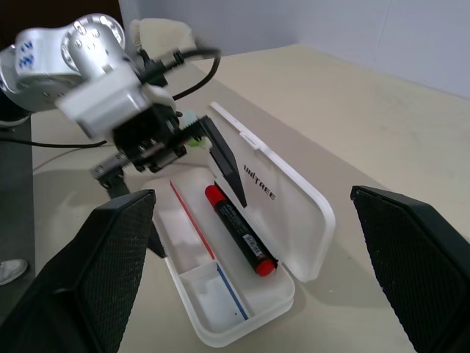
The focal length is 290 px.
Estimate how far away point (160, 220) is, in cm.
31.2
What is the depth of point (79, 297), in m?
0.055
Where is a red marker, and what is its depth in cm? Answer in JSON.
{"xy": [255, 251], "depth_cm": 24.9}
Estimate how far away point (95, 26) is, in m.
0.233
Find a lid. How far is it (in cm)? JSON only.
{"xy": [289, 215], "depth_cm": 23.0}
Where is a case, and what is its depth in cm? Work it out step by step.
Pixel: (228, 299)
Opposite edges: (177, 290), (286, 164)
Size in the image = sqrt((286 - 177)^2 + (290 - 164)^2) = 167 px
True size ≈ 13.9 cm
Depth = focal length * true size / size in the image = 290 * 13.9 / 167 = 24.1 cm
